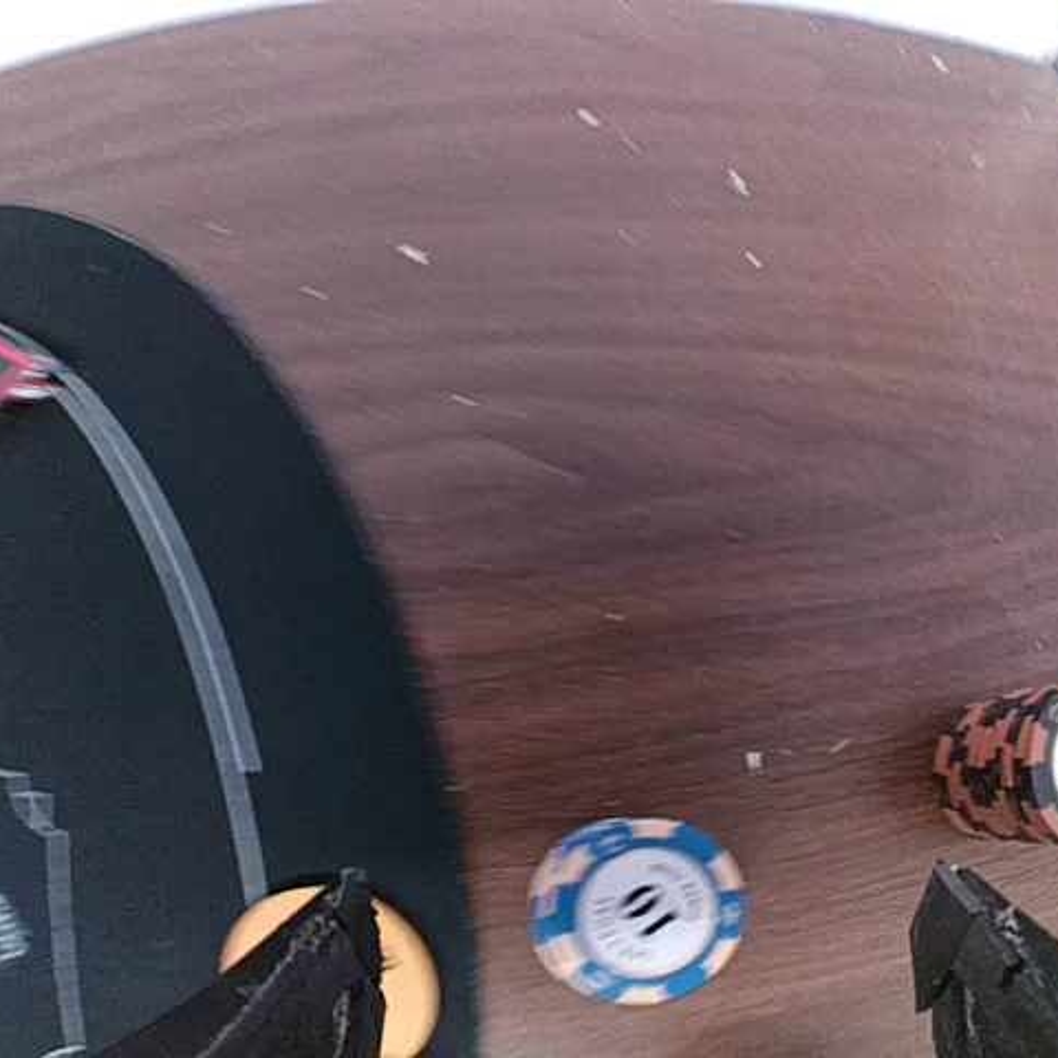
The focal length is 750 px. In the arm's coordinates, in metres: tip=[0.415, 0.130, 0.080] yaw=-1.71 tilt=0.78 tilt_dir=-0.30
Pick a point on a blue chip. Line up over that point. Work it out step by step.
Blue chip: pixel (635, 898)
Where the gripper would land: (615, 880)
Gap right in the image ≈ 0.004 m
Gap up in the image ≈ -0.005 m
Image right, in the arm's axes = (cos(yaw), sin(yaw)) = (cos(-1.71), sin(-1.71)) = (-0.139, -0.990)
Image up, in the arm's axes = (-sin(yaw), cos(yaw)) = (0.990, -0.139)
Move = gap right * image right + gap up * image up = 0.004 * (-0.139, -0.990) + (-0.005) * (0.990, -0.139) = (-0.006, -0.003) m
Target = tip + move = (0.415, 0.130) + (-0.006, -0.003) = (0.409, 0.127) m
Length of the move = sqrt((-0.006)^2 + (-0.003)^2) = 0.007 m
Already lined up (within 0.02 m)? 0.007 < 0.02, so yes
